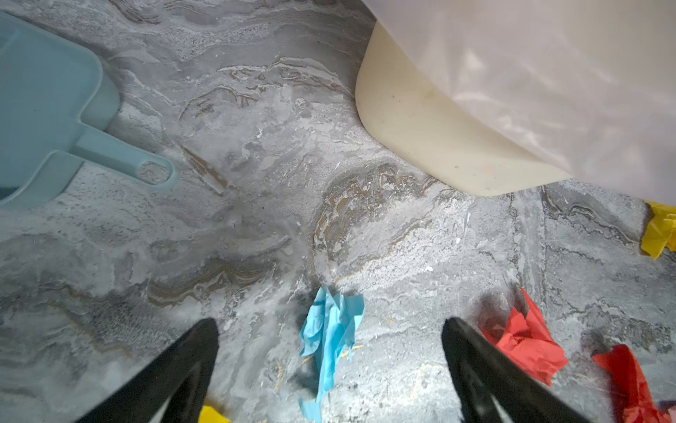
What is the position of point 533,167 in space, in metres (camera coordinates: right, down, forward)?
(0.132, -0.020, 0.155)

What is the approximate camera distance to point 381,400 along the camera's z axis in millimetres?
180

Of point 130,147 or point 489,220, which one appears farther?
point 489,220

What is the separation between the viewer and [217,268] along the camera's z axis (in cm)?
17.9

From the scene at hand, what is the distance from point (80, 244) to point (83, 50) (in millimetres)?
131

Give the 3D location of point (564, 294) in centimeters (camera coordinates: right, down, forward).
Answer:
(23.0, 8.8, 23.5)

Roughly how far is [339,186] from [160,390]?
0.17m

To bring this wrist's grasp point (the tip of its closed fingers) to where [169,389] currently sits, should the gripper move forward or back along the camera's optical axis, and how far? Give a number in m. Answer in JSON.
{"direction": "back", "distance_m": 0.023}

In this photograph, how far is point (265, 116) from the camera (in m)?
0.21

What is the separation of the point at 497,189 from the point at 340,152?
0.453 ft

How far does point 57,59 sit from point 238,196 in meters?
0.17

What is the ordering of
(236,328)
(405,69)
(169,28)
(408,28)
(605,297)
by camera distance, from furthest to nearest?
1. (605,297)
2. (169,28)
3. (236,328)
4. (405,69)
5. (408,28)

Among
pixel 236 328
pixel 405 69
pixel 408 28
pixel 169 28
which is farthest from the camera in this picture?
pixel 169 28

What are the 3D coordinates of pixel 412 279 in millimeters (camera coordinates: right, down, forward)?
(70, 65, 207)

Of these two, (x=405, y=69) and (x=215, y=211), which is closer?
(x=405, y=69)

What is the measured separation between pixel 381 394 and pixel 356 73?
0.885 ft

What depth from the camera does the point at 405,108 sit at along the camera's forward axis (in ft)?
0.55

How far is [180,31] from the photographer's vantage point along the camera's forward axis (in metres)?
0.22

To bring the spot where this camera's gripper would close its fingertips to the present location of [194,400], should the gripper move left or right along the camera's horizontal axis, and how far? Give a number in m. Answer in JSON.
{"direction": "left", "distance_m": 0.048}

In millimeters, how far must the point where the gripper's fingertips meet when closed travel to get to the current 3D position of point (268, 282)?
102

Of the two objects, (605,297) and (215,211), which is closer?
(215,211)

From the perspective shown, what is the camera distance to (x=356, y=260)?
0.660 feet

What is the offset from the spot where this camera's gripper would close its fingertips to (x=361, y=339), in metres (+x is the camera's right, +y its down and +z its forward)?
(0.024, 0.053, 0.093)

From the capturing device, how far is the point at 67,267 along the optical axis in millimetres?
161

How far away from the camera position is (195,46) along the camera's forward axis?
0.22 m

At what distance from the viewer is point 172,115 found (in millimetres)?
198

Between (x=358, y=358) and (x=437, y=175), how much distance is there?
0.16m
